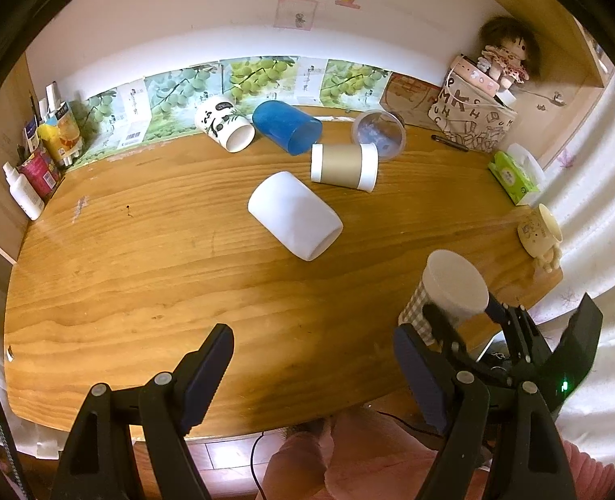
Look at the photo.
Q: Which sits in front relative to the camera, the blue cup near (288, 128) or the green tissue pack near (512, 178)?
A: the green tissue pack
B: the blue cup
A: B
Q: Which sits in front relative to the camera, the panda mug near (224, 124) or the worktop near (149, 275)?
A: the worktop
B: the panda mug
A: A
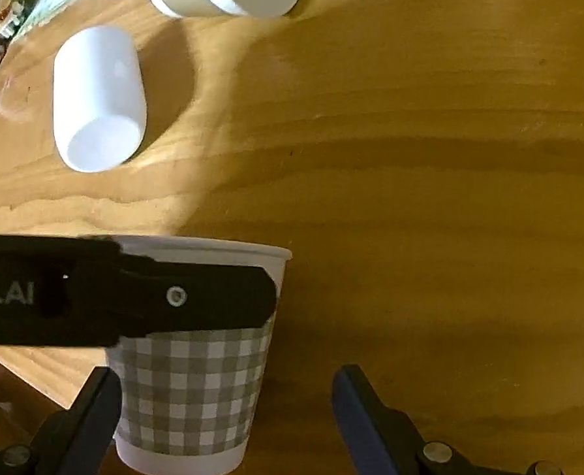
Q: Which sits in front relative to the camera, the spot at (404, 320) or the spot at (220, 101)?
A: the spot at (404, 320)
B: the spot at (220, 101)
A: A
Q: Which sits in front relative to the camera, the spot at (540, 136) or the spot at (19, 10)?
A: the spot at (540, 136)
B: the spot at (19, 10)
A: A
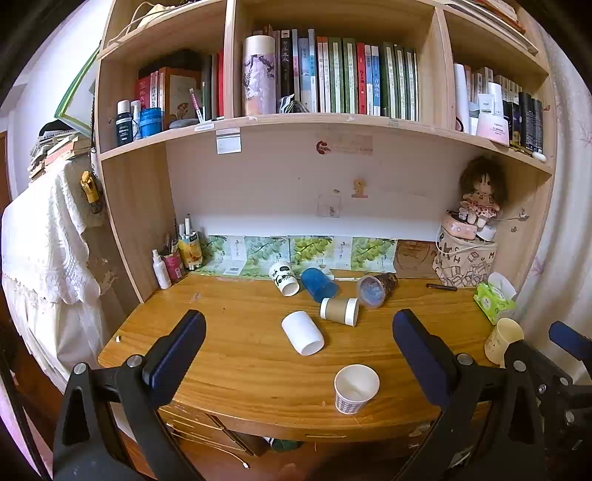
Q: Which sits in front relative to the camera, the wooden desk near (241, 363) or the pen holder near (177, 259)?
A: the pen holder
B: the wooden desk
A: B
Q: Which sits in front relative to the camera, the panda-print cup near (283, 278) or the checked paper cup near (356, 388)?
A: the checked paper cup
B: the panda-print cup
A: A
